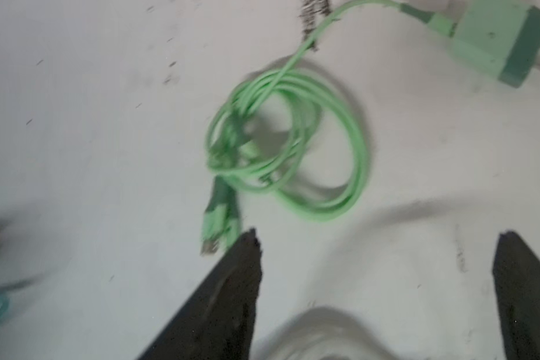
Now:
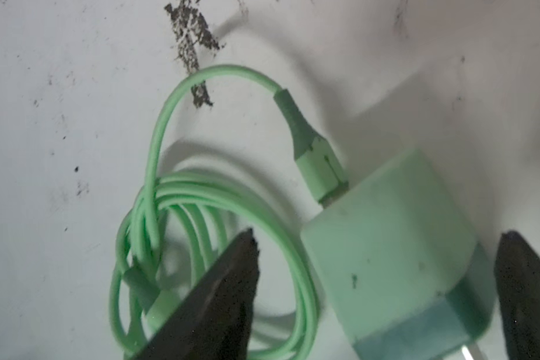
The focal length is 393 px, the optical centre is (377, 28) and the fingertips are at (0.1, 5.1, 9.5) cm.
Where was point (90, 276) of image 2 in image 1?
[150, 145]
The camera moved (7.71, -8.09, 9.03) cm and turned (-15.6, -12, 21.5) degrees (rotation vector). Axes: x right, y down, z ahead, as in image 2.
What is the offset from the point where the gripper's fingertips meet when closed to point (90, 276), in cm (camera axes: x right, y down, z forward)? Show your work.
Same point in image 1: (150, 145)
Lens distortion: small
Without the rotation = (150, 145) rotated by (15.6, 12, -21.5) degrees = (289, 82)
Parallax in x = 289 - 90 = 199 px
Pixels from centre = 289 - 377 = -88 px
Depth = (focal length * move right - pixels from centre * move ahead) / parallax = (393 * 7.71 - (-88) * 9.03) / 199 = (3030.03 - (-794.64)) / 199 = 3824.67 / 199 = 19.2 cm
Right of the camera ~ -14.1 cm
Down from the camera ~ 11.4 cm
Offset = (right, down, depth) - fingertips = (-14.1, 11.4, 19.2) - (0.1, 5.1, 9.5) = (-14.2, 6.3, 9.7) cm
Would closing now pinch that exact spot? no
